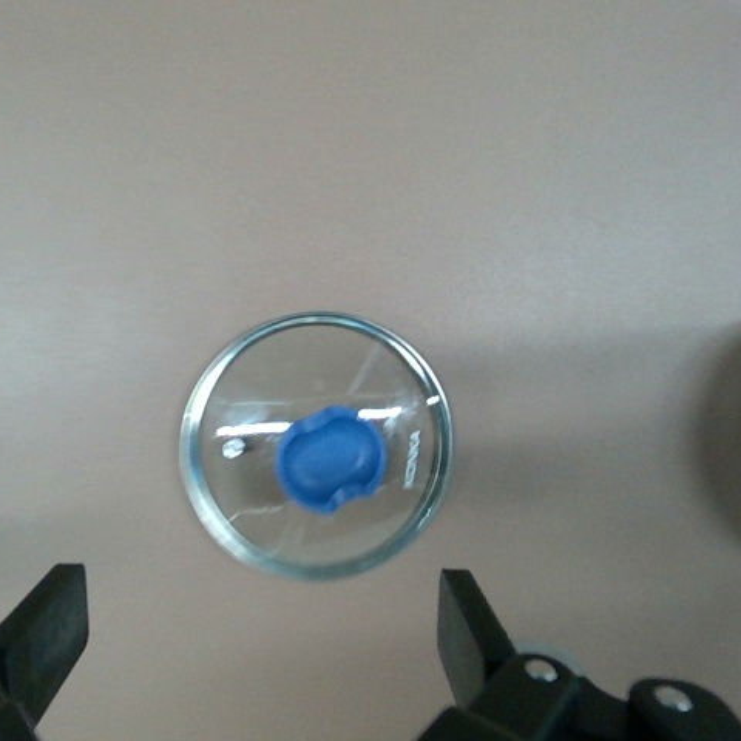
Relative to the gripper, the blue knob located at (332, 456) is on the right.
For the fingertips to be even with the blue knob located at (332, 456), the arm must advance 17.3 centimetres.
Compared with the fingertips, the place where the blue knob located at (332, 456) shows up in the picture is higher.
